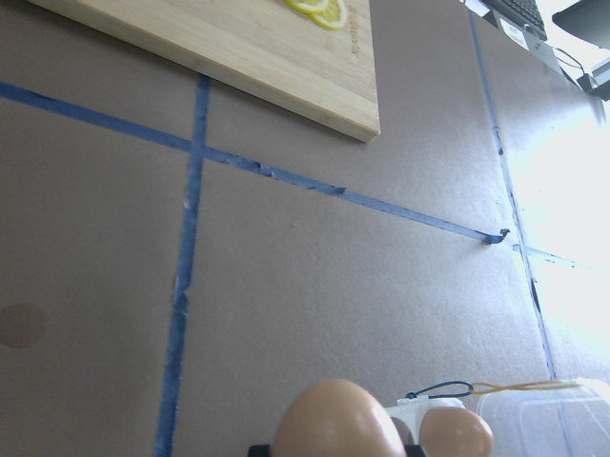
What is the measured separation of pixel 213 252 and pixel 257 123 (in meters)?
0.12

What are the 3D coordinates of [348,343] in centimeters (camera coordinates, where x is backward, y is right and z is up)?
(-32.7, 3.2, -8.3)

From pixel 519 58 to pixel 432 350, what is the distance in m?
0.59

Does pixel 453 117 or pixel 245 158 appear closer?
pixel 245 158

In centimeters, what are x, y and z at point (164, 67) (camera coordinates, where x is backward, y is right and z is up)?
(-32.1, -10.2, 11.9)

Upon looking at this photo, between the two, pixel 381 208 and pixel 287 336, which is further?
pixel 381 208

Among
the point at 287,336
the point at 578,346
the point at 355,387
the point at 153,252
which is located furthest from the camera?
the point at 578,346

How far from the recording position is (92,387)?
0.23 metres

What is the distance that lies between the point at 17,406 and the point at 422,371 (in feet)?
0.91

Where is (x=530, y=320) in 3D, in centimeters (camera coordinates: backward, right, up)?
(-47.5, 24.1, -9.6)

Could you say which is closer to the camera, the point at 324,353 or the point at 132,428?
the point at 132,428

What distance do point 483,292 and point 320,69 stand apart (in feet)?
0.88

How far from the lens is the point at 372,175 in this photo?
411 mm

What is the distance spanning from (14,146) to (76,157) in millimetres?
31

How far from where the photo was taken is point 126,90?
29.7 centimetres

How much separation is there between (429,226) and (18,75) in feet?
1.15

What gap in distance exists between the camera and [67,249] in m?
0.24

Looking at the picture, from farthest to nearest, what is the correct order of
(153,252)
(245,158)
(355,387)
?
1. (245,158)
2. (153,252)
3. (355,387)

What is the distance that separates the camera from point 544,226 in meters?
0.57

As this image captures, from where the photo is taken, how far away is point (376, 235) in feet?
1.26

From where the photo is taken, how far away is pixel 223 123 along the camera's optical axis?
0.33m

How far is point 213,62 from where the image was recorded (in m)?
0.33

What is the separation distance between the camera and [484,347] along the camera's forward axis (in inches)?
16.29
